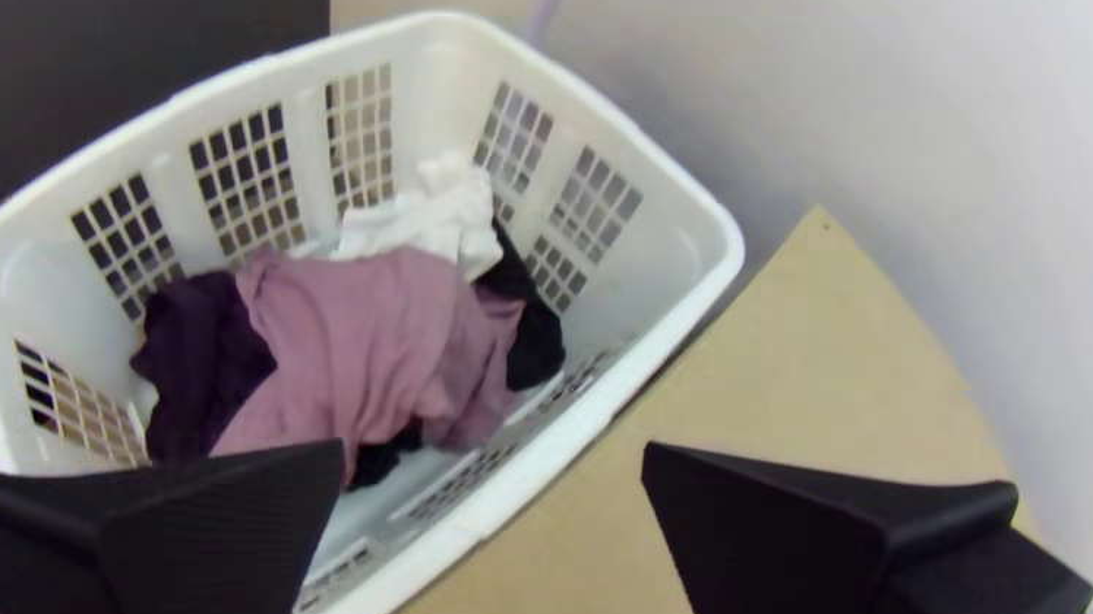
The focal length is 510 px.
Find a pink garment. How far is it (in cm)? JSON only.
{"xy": [388, 339], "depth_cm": 35.5}
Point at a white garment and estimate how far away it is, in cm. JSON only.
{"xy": [436, 214], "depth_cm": 51.7}
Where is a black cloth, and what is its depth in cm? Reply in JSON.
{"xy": [207, 361], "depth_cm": 37.6}
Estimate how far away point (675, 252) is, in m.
0.431
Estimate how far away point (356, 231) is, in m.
0.561
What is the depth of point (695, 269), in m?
0.412
